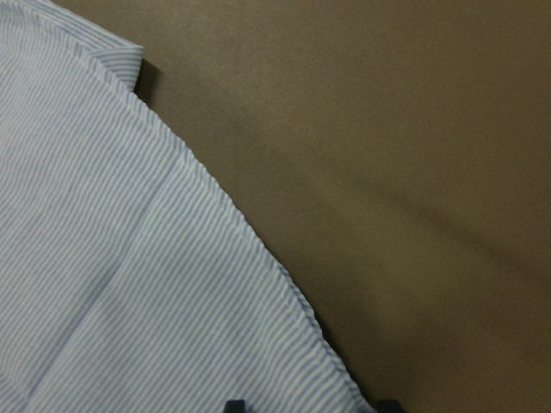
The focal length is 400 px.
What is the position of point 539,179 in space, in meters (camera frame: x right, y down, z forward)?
(0.099, -0.010, 0.150)

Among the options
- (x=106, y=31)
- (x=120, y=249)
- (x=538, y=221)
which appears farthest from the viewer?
(x=106, y=31)

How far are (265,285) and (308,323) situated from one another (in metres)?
0.022

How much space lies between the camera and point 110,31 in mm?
201

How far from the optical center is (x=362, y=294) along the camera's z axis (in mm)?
157

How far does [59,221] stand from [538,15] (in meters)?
0.220

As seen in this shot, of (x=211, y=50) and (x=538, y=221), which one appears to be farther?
(x=211, y=50)

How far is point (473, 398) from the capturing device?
14.4 cm

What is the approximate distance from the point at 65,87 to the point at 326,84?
0.395ft

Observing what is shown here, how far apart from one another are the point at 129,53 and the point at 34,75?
0.051 m

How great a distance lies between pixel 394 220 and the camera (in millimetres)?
158

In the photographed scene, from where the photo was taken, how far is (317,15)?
178 millimetres

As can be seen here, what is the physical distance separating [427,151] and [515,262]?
5.3 cm

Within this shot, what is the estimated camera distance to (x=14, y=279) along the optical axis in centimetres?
17.8

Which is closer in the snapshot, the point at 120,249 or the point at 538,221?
the point at 538,221

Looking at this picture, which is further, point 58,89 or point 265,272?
point 58,89

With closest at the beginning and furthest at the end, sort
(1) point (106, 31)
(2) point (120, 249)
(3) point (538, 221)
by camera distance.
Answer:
(3) point (538, 221) → (2) point (120, 249) → (1) point (106, 31)

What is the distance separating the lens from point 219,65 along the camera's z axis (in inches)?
7.26

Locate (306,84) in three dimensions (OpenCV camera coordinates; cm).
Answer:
(1.3, -5.3, 17.4)

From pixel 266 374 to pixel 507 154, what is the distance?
0.124 meters

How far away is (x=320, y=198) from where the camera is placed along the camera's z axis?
0.544 ft

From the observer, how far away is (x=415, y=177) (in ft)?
0.522

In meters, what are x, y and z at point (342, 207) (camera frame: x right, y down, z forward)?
(0.027, 0.001, 0.163)
